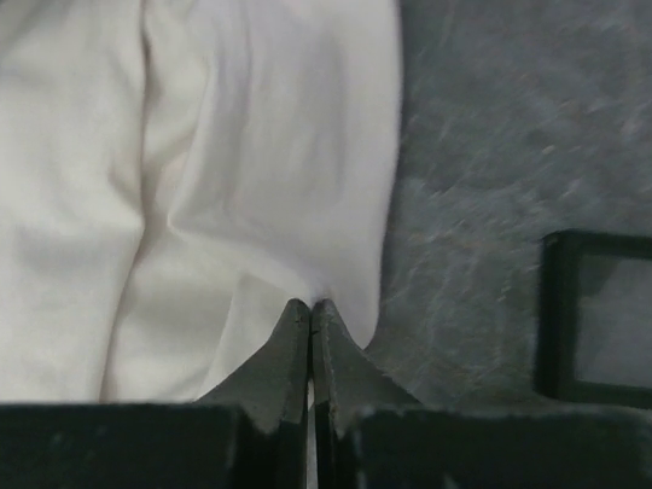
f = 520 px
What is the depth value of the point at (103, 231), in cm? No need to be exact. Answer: That's 21 centimetres.
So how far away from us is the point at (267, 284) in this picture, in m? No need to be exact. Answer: The camera is 0.19 metres from the point at (267, 284).
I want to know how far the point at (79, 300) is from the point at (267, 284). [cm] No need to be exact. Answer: It comes to 8 centimetres.
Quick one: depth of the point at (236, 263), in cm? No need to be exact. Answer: Approximately 19 centimetres.
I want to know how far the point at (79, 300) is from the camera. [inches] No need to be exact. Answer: Estimated at 8 inches.
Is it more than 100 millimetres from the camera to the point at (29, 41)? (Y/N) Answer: Y
